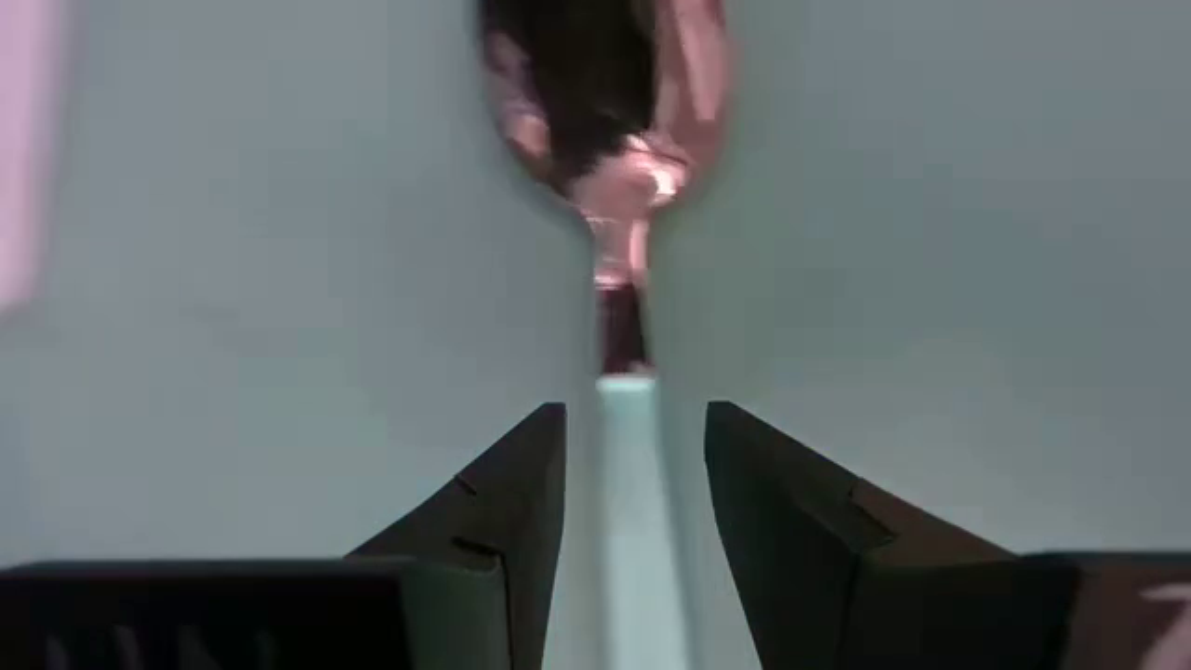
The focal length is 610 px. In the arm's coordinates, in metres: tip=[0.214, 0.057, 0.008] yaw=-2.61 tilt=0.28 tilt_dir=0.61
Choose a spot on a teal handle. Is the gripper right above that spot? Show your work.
Teal handle: at (633, 486)
Where the gripper would land: (661, 412)
Error right in the picture ≈ -0.005 m
Error up in the picture ≈ -0.017 m
Picture right, in the arm's axes = (cos(yaw), sin(yaw)) = (cos(-2.61), sin(-2.61)) = (-0.862, -0.507)
Picture up, in the arm's axes = (-sin(yaw), cos(yaw)) = (0.507, -0.862)
Move = error right * picture right + error up * picture up = -0.005 * (-0.862, -0.507) + (-0.017) * (0.507, -0.862) = (-0.004, 0.017) m
New position = tip + move = (0.214, 0.057) + (-0.004, 0.017) = (0.210, 0.074) m
Length of the move = sqrt((-0.004)^2 + 0.017^2) = 0.017 m
Lined up (within 0.02 m)? 0.017 < 0.02, so yes
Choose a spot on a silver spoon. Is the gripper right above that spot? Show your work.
Silver spoon: at (605, 93)
Where the gripper would land: (661, 412)
Error right in the picture ≈ -0.012 m
Error up in the picture ≈ 0.058 m
Picture right, in the arm's axes = (cos(yaw), sin(yaw)) = (cos(-2.61), sin(-2.61)) = (-0.862, -0.507)
Picture up, in the arm's axes = (-sin(yaw), cos(yaw)) = (0.507, -0.862)
Move = error right * picture right + error up * picture up = -0.012 * (-0.862, -0.507) + 0.058 * (0.507, -0.862) = (0.040, -0.044) m
New position = tip + move = (0.214, 0.057) + (0.040, -0.044) = (0.254, 0.013) m
Length of the move = sqrt(0.040^2 + (-0.044)^2) = 0.059 m
Lined up (within 0.02 m)? 0.059 >= 0.02, so no
